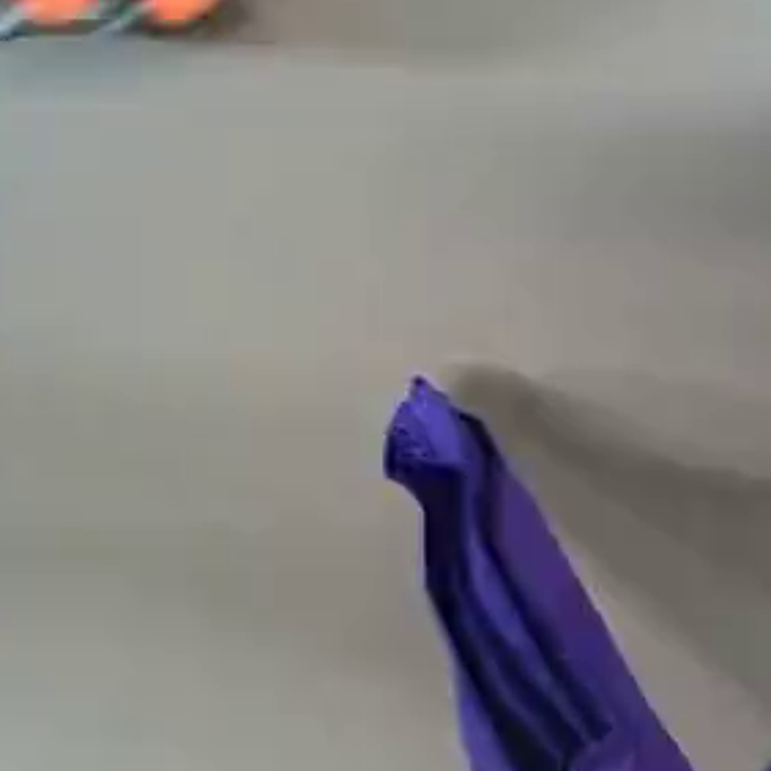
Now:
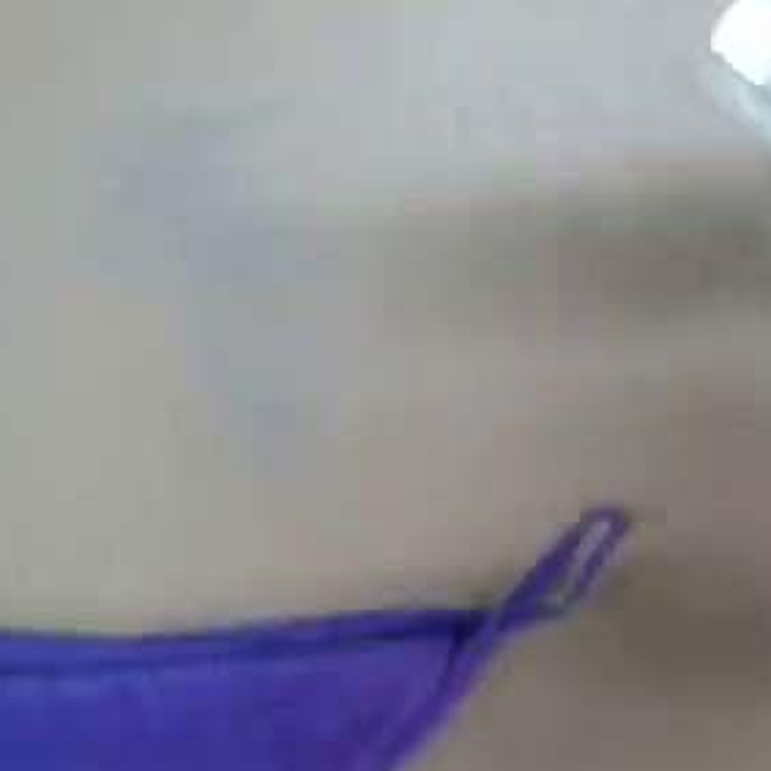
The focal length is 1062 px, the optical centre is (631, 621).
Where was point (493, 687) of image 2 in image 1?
out of view
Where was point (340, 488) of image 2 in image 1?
out of view
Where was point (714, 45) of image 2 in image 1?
out of view
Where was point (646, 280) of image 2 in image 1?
out of view
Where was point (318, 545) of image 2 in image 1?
out of view
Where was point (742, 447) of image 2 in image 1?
out of view
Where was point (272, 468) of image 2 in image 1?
out of view
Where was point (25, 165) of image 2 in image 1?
out of view
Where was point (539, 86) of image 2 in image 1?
out of view
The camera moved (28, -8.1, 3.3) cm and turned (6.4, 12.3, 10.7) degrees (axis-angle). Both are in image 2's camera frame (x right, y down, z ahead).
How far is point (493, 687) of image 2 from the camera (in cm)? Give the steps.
Same point in image 1: out of view, so can't triangulate
Depth by eye ≈ 31.0 cm
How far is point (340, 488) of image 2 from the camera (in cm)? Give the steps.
Same point in image 1: out of view, so can't triangulate
Depth by eye ≈ 28.6 cm
